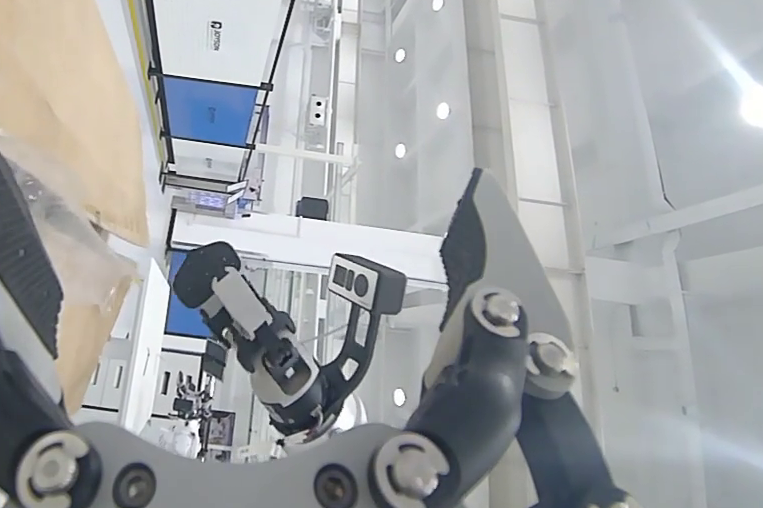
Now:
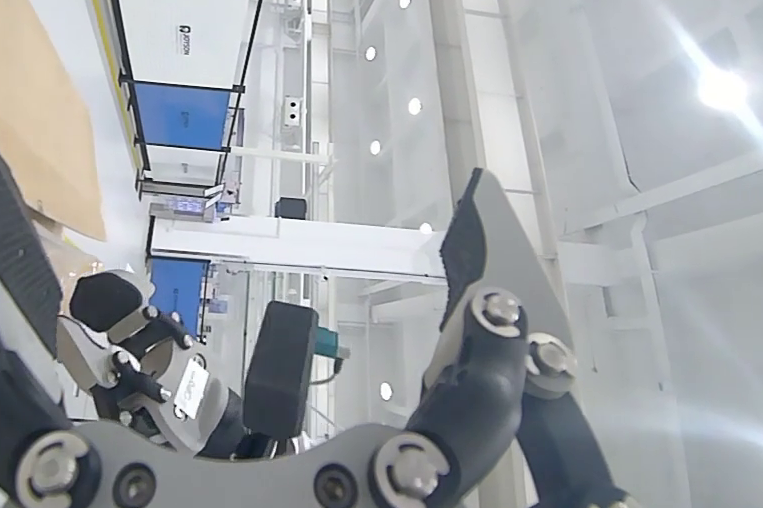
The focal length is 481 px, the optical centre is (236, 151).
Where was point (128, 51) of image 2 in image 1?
[158, 45]
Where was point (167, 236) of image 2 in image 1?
[187, 230]
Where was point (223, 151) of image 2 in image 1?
[247, 148]
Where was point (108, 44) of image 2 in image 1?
[139, 37]
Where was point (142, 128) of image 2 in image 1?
[168, 122]
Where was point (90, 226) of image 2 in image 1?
[136, 232]
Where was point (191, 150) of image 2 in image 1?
[216, 145]
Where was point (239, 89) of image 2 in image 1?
[267, 87]
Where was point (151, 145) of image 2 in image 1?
[176, 139]
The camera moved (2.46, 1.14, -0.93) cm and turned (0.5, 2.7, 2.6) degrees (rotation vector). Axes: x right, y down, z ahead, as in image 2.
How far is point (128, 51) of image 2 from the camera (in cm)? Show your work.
Match in image 1: (158, 45)
Lens distortion: small
Without the rotation = (158, 45) rotated by (-0.5, -2.7, -2.6) degrees = (130, 53)
Shift in x = 130 - 128 = 2 px, too small to triangulate
Estimated depth: about 394.3 cm
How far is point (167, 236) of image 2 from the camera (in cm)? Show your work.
Match in image 1: (187, 230)
Lens distortion: small
Without the rotation = (187, 230) rotated by (-0.5, -2.7, -2.6) degrees = (168, 237)
Shift in x = 168 - 167 = 1 px, too small to triangulate
Estimated depth: about 715.3 cm
